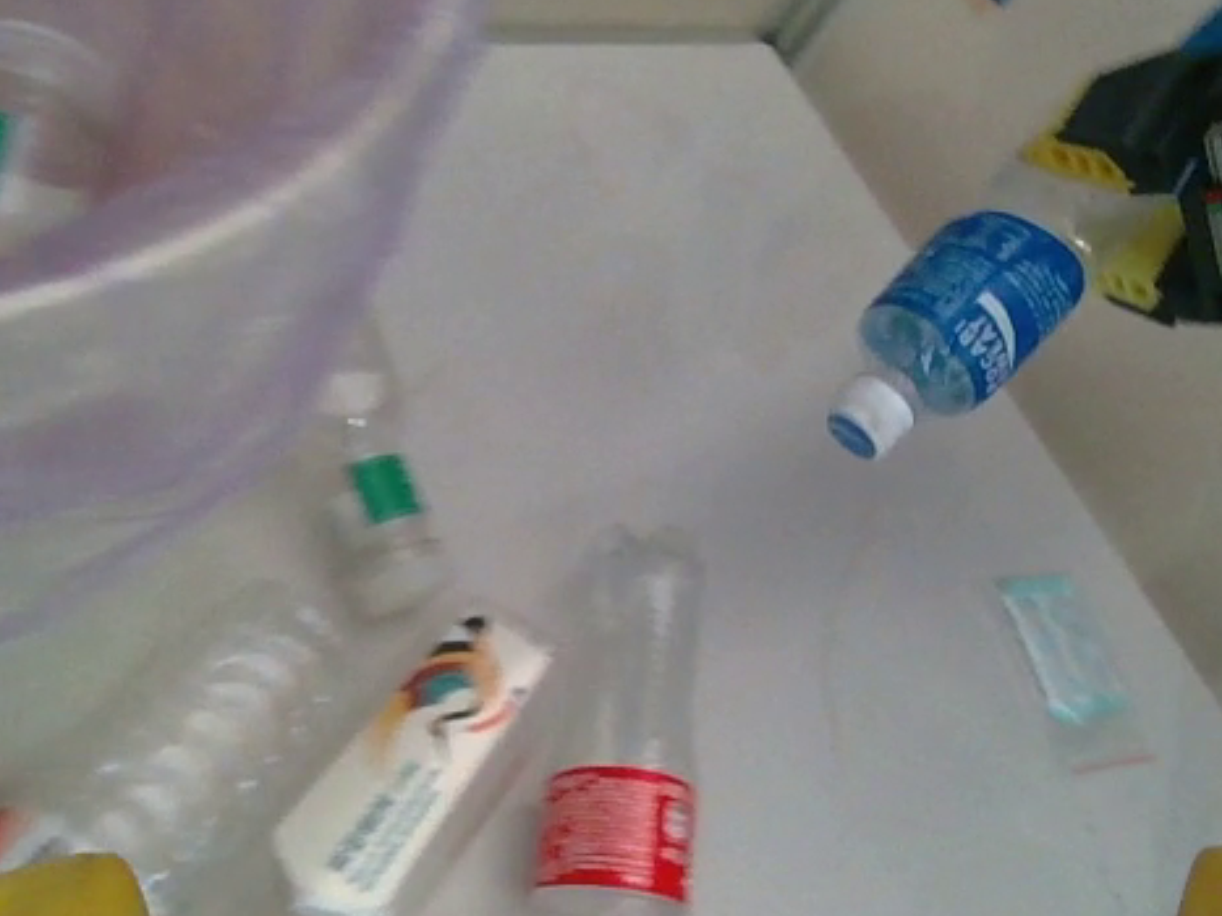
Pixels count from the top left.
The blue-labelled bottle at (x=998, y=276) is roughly 61 millimeters across.
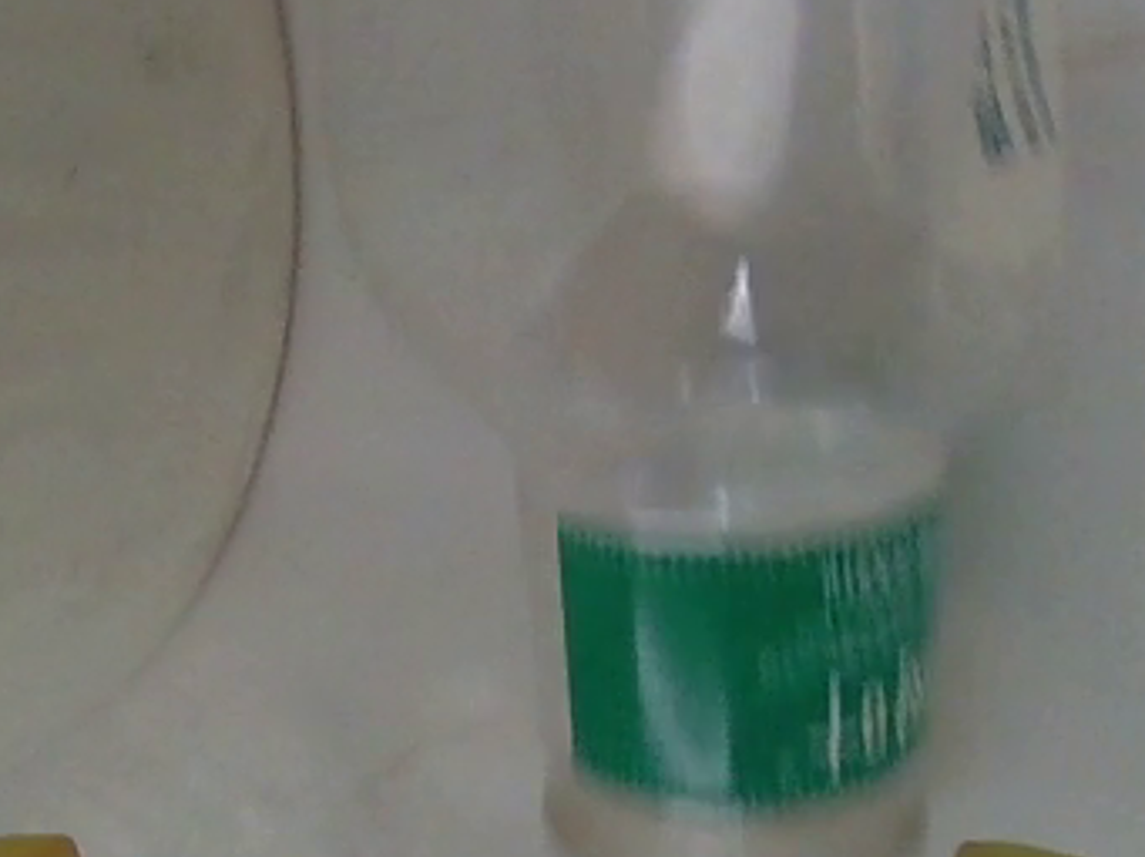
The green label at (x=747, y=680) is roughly 33 millimeters across.
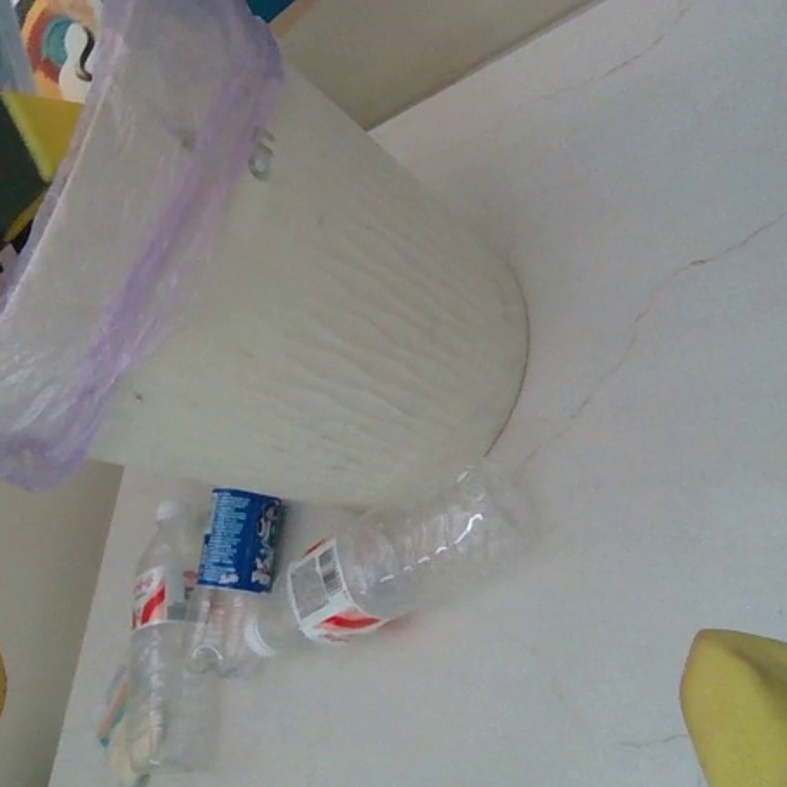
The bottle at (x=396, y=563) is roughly 64 millimeters across.
